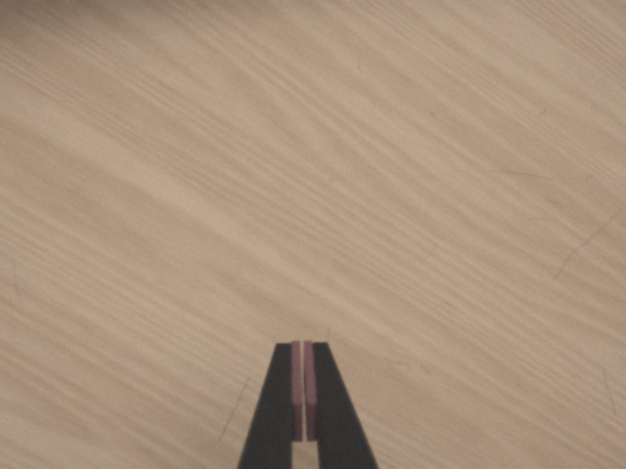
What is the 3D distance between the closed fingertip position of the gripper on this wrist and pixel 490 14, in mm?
103

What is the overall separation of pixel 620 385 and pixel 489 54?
0.099 meters

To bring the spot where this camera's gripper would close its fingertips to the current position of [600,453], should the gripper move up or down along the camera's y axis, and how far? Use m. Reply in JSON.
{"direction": "down", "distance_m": 0.033}

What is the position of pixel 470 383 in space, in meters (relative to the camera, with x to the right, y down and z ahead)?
(0.042, 0.040, 0.137)

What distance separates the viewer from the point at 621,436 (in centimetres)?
14.5

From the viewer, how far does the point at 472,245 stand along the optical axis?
0.450 ft

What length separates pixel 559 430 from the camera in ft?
0.464

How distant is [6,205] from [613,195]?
15.7 centimetres

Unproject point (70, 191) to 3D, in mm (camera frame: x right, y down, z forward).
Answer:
(-57, -10, 121)

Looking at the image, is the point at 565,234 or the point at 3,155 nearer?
the point at 3,155

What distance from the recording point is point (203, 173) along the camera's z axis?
0.412 ft

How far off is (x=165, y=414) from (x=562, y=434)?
107mm

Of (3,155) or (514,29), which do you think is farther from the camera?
(514,29)

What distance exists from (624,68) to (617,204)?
1.50 inches

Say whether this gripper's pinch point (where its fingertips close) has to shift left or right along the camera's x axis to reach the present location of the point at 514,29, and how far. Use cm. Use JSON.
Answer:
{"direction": "right", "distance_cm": 5.7}

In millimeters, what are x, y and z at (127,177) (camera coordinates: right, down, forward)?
(-44, -14, 123)

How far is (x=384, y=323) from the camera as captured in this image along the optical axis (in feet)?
0.437

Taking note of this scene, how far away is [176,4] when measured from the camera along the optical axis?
124 mm

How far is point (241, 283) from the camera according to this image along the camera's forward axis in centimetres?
12.7

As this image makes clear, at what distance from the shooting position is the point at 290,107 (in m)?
0.129

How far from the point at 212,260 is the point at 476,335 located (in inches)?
2.85

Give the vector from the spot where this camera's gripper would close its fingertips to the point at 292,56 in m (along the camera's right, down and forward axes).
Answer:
(-0.002, -0.073, 0.011)

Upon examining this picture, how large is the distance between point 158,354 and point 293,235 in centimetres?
4.4

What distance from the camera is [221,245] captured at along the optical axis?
126mm
